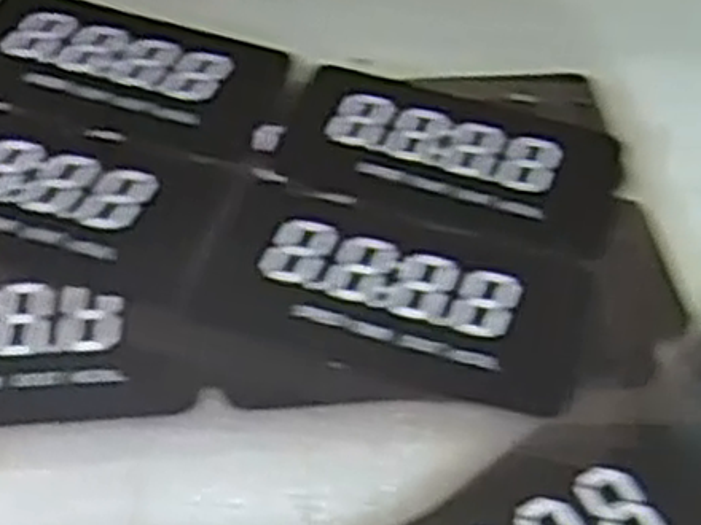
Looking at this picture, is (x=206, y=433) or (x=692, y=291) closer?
(x=206, y=433)

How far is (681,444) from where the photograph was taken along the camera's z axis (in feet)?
1.001

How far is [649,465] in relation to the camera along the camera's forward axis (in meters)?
0.301

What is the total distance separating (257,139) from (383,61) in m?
0.059

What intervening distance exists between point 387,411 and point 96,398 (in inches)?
3.07

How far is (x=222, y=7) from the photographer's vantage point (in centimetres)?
42.3

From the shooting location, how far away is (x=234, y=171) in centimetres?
37.0

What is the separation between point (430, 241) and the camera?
35.6 centimetres

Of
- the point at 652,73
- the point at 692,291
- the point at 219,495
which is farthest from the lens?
the point at 652,73

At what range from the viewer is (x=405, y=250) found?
353mm

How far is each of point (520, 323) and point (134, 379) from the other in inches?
4.30

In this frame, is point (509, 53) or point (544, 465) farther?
point (509, 53)

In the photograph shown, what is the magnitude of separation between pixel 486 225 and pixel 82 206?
0.123m

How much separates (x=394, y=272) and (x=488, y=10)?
0.428 ft

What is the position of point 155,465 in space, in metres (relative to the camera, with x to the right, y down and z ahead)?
(-0.050, 0.052, 0.303)

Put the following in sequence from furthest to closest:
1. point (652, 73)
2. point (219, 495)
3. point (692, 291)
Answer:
point (652, 73)
point (692, 291)
point (219, 495)

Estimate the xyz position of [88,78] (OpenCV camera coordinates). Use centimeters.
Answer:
(-8.7, -6.1, 39.5)

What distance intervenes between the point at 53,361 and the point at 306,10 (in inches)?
6.64

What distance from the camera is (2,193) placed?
359 mm

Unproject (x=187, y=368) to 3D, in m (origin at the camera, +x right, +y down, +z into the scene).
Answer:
(-0.044, 0.029, 0.321)

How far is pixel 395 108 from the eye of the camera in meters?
0.395

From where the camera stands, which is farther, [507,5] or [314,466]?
[507,5]

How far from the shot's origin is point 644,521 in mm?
291
